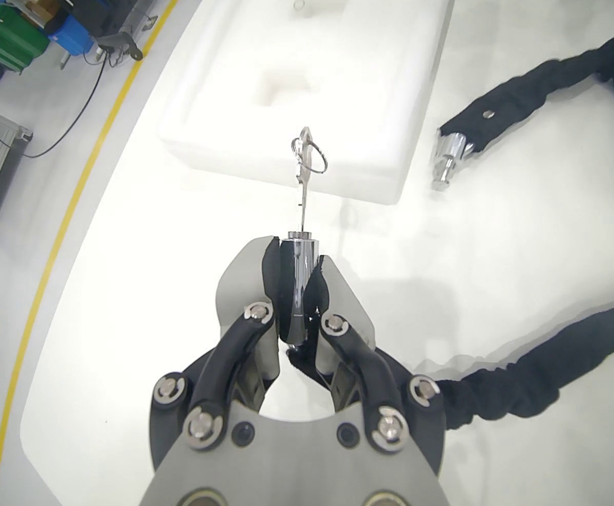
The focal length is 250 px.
Query: whether the point at (532, 211) is farther from the viewer than the point at (253, 39)
Result: nope
Query: How far from the camera would you say the point at (94, 311) is?
Result: 236 millimetres
Query: I need the actual distance from the point at (209, 406) to the point at (253, 39), not the on-screen one.
Result: 275 millimetres
Query: Less than 40 millimetres from the camera: is that where the point at (209, 406) is?
Result: nope
Query: Need depth of the point at (345, 319) from the camera.
Result: 88 millimetres
Query: Estimate depth: the point at (292, 405).
Result: 163 millimetres
